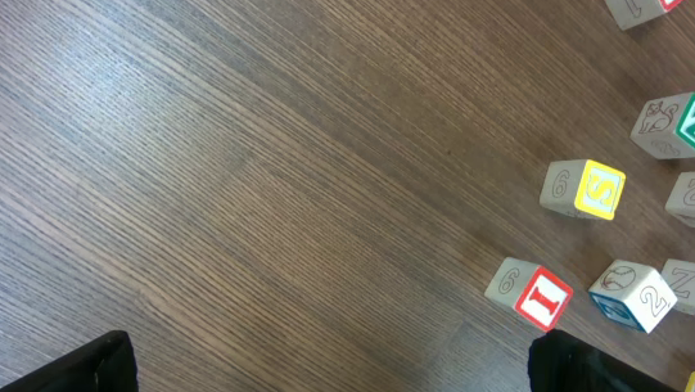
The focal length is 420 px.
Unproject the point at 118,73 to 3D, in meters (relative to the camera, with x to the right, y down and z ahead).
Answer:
(-0.117, -0.063, 0.212)

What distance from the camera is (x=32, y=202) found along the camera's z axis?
203mm

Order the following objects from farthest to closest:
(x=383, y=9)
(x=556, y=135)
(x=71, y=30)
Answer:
(x=556, y=135), (x=383, y=9), (x=71, y=30)

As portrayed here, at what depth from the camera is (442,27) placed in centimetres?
25.3

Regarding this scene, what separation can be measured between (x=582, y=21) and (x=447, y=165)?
135 millimetres

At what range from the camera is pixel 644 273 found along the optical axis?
0.259 metres

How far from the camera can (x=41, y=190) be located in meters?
0.204

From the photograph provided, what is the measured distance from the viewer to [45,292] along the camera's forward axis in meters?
0.205

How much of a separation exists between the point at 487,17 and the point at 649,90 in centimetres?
13.1

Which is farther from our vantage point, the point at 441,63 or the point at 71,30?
the point at 441,63

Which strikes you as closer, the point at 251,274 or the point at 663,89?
the point at 251,274

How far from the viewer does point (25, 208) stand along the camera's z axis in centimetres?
20.3

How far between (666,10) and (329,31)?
202 mm

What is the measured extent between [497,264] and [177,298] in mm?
192

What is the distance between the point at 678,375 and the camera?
0.301 meters

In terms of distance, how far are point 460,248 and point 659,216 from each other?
155 millimetres

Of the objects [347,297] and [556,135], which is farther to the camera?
[556,135]

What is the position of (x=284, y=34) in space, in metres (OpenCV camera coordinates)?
(-0.035, -0.089, 0.231)

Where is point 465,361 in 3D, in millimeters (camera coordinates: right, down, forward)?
(74, 104, 260)

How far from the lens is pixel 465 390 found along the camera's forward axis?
26.1 cm

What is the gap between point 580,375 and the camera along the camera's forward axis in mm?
80

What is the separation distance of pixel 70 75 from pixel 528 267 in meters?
0.268

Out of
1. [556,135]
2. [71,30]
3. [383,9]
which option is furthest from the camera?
[556,135]
